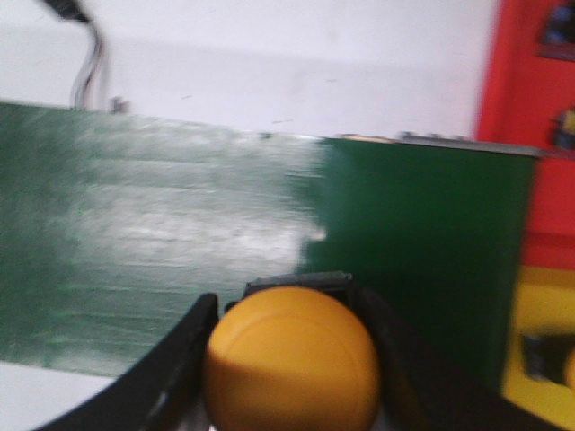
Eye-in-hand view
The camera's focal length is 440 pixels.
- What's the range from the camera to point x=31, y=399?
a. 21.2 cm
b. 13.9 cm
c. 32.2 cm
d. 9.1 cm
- c.
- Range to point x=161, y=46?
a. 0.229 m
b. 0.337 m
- b.
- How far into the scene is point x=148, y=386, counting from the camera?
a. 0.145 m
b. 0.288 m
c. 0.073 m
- c.
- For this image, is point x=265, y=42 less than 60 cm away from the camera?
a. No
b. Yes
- b.
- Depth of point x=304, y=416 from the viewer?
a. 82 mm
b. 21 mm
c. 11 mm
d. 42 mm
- a.
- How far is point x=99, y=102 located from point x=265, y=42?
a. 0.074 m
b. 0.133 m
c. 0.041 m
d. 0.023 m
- b.
